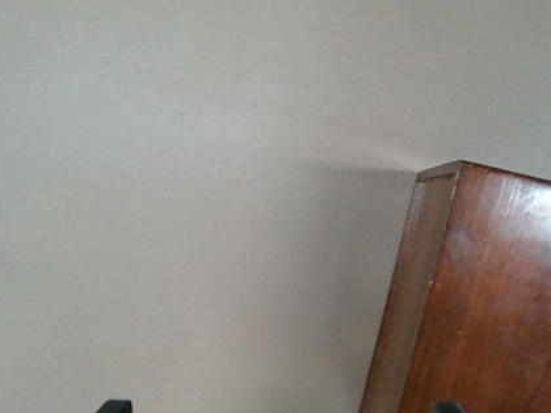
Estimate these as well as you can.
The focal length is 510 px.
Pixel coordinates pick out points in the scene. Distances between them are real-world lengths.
Operator: Please compute the straight-line distance between point (383, 63) and point (30, 116).
Robot: The distance of point (383, 63) from point (30, 116) is about 18.5 inches.
Operator: camera to point (30, 116) distance pls
Robot: Point (30, 116) is at a depth of 27.7 inches.
Operator: Let me know the depth of point (263, 1).
Robot: From the viewpoint of this photo, point (263, 1) is 26.4 inches away.
Operator: How far away does point (378, 273) sit from the point where this was shot?
Robot: Relative to the camera, point (378, 273) sits at a depth of 25.9 inches.
Operator: How far is point (383, 63) from me, looking through this camera?
Robot: The estimated depth of point (383, 63) from the camera is 25.8 inches.
Operator: What's the camera's distance to point (158, 143)?
Robot: Point (158, 143) has a depth from the camera of 27.0 inches.
Operator: dist point (263, 1) to point (156, 28)?
Robot: The distance of point (263, 1) from point (156, 28) is about 5.6 inches.
Operator: How far does point (535, 75) lie from the point of view of this shot?
Robot: Measured from the camera, point (535, 75) is 25.1 inches away.
